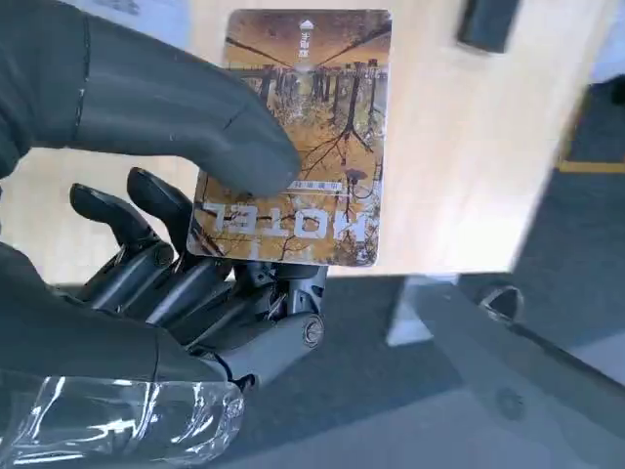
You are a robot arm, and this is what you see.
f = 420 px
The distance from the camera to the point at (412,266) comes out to 44.2 cm.
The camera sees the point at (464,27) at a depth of 36.9 cm.
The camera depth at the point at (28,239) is 24.7 cm.
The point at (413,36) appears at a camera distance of 34.8 cm.
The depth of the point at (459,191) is 44.0 cm.
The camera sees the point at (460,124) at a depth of 40.9 cm.
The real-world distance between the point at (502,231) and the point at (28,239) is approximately 47.1 cm.
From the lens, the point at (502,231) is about 50.5 cm away.
